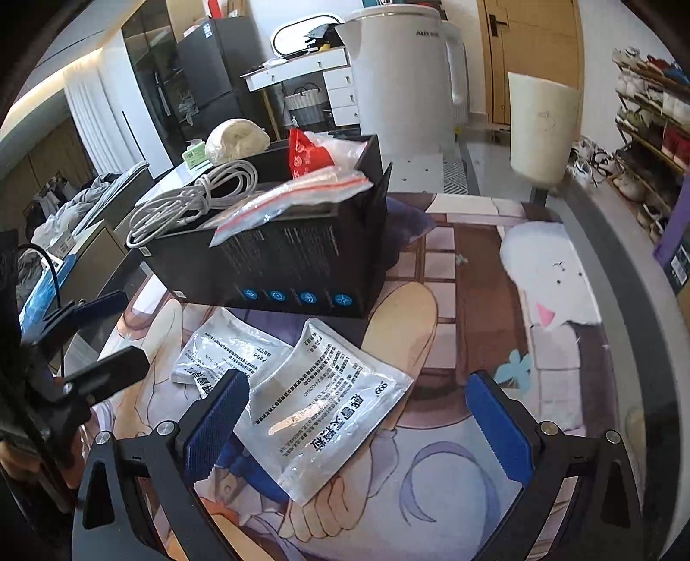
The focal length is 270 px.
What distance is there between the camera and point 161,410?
0.135 metres

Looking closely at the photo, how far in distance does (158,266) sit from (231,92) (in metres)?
2.268

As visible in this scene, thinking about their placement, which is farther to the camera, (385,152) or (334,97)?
(334,97)

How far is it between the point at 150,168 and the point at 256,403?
363.2cm

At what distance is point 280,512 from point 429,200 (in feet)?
0.850

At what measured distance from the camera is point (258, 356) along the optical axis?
14.5cm

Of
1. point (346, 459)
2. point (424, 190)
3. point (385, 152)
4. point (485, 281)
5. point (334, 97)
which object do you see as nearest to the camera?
point (346, 459)

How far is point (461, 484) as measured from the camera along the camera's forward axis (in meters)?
0.092

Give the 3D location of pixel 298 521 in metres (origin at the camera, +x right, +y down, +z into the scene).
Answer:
(-0.028, 0.105, 0.090)

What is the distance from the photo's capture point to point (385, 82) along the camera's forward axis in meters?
0.245

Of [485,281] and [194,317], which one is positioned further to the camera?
[194,317]

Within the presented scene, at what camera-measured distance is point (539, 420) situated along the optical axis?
10.0cm

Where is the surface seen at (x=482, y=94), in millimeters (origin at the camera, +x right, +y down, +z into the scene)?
(1038, -1702, 1522)

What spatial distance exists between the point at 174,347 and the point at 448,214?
25.1 cm

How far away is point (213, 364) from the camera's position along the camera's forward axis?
14.7 centimetres

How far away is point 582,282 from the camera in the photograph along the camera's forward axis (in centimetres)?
14.3

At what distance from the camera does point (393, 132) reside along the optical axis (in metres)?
0.299

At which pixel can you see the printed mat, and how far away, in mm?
(496, 302), 149 mm
